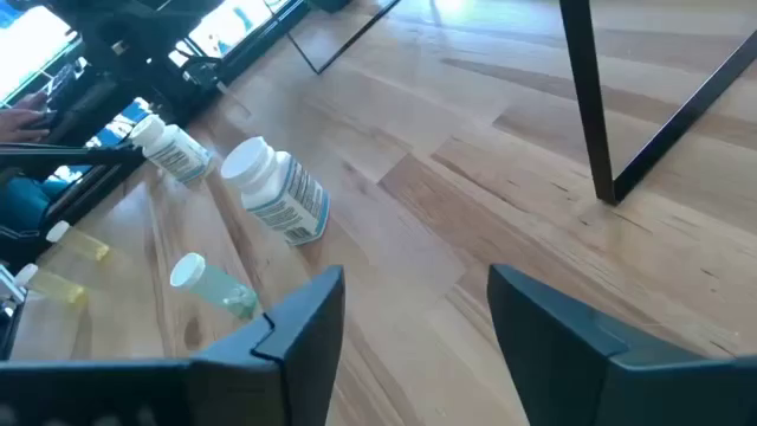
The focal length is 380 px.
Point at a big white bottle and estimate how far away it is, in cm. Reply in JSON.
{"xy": [285, 197], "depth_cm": 28.1}
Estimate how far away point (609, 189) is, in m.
0.205
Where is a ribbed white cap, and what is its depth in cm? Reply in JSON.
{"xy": [148, 130], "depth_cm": 43.9}
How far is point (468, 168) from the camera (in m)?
0.282
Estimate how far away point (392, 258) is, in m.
0.268
